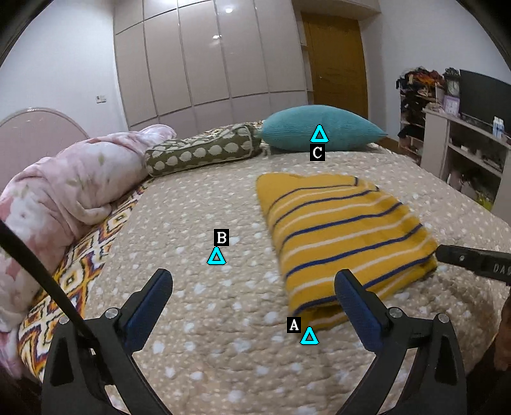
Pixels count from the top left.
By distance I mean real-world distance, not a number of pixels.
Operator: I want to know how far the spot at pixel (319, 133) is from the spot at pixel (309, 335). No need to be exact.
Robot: 55 centimeters
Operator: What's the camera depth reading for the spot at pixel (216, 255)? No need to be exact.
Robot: 29 centimeters
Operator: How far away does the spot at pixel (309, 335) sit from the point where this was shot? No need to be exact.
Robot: 16 centimeters
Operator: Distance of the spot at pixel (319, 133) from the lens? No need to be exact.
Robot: 54 centimeters
